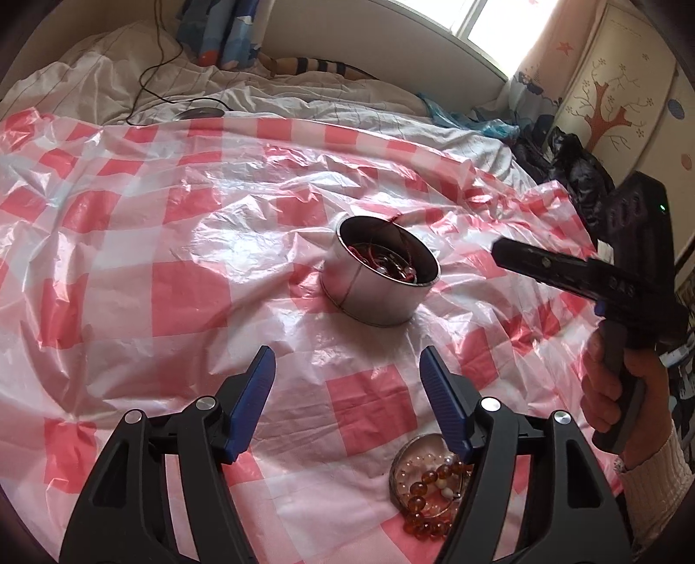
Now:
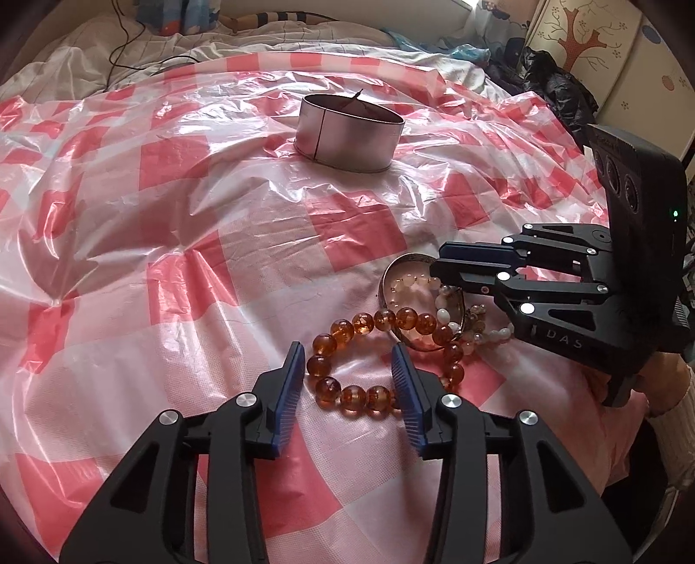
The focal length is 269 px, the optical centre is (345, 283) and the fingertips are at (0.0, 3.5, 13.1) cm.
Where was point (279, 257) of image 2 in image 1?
[299, 443]
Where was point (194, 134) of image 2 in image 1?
[213, 260]
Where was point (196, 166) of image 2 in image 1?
[215, 316]
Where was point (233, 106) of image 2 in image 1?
[257, 210]
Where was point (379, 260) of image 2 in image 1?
[391, 443]
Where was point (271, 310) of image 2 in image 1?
[291, 490]
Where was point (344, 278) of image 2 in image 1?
[356, 462]
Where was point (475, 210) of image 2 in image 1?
[487, 370]
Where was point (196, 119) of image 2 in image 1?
[216, 230]
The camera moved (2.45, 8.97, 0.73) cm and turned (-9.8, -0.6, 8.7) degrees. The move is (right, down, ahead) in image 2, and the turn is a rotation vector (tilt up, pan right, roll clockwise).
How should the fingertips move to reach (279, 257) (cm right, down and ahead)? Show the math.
Same point in image 1: (299, 443)
Lens distortion: too large to triangulate
Estimated depth ~ 14.8 cm
Right of the camera = (x - centre x) * depth / focal length = (279 - 345) * 14.8 / 269 = -3.6 cm
Down from the camera = (y - centre y) * depth / focal length = (257 - 283) * 14.8 / 269 = -1.4 cm
Offset = (right, down, depth) - fingertips = (-3.6, -1.4, 14.8) - (0.0, 3.5, 13.1) = (-3.6, -4.9, 1.7) cm
Between the fingers? no
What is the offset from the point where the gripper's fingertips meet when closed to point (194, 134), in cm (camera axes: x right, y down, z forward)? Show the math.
Same point in image 1: (213, 260)
Lens distortion: too large to triangulate
Estimated depth ~ 17.2 cm
Right of the camera ~ -12.6 cm
Down from the camera ~ -12.4 cm
Offset = (right, down, depth) - fingertips = (-12.6, -12.4, 17.2) - (0.0, 3.5, 13.1) = (-12.6, -15.9, 4.1) cm
Between the fingers? no
